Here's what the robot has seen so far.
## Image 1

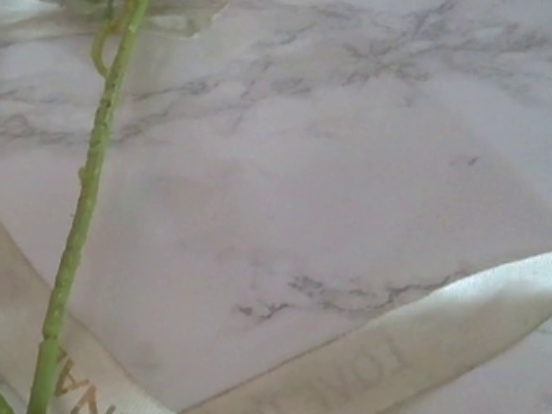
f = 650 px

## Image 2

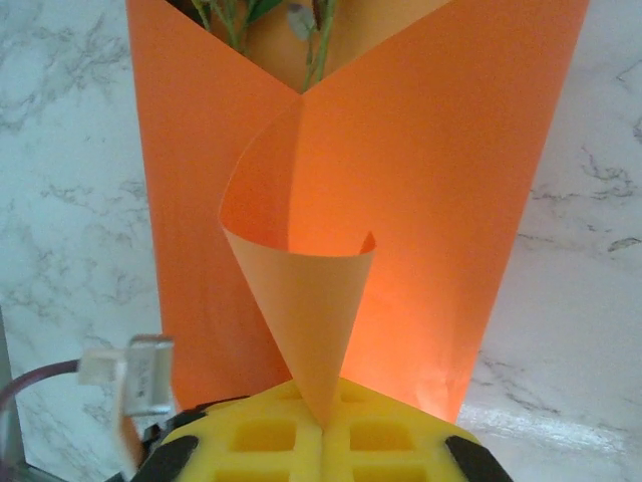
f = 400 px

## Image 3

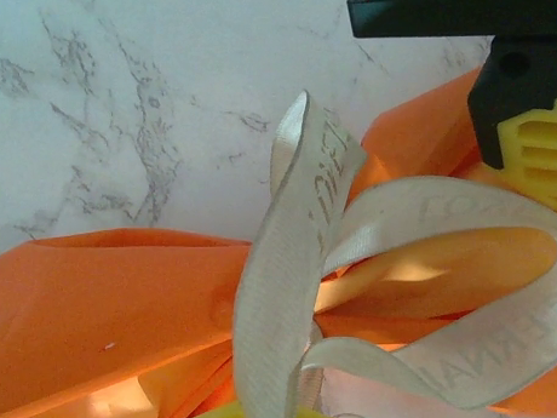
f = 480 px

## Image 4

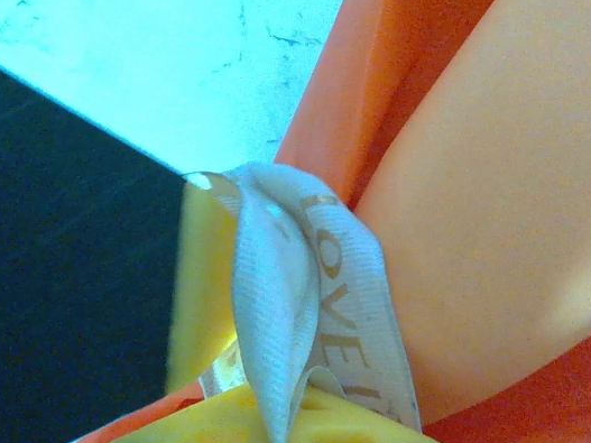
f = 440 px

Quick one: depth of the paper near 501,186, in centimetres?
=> approx. 8.5 centimeters
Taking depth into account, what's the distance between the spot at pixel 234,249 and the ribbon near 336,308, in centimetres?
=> approx. 2.8 centimeters
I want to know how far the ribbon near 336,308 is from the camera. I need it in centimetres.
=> approx. 9.2 centimeters
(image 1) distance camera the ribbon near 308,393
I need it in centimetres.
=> approx. 17.3 centimeters
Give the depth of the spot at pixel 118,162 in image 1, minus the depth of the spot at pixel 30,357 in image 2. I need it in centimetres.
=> -29.7 centimeters
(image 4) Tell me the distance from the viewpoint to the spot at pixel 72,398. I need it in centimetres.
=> approx. 6.0 centimeters
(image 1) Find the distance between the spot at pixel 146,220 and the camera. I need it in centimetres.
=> approx. 20.5 centimeters
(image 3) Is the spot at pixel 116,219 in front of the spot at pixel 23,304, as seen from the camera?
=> no
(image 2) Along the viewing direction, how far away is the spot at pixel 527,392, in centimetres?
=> approx. 24.2 centimeters
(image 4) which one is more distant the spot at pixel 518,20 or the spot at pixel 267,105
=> the spot at pixel 267,105
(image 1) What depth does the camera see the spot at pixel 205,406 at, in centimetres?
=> approx. 16.5 centimeters
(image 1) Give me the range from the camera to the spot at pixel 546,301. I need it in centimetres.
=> approx. 20.8 centimeters
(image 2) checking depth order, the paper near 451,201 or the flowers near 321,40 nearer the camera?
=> the paper
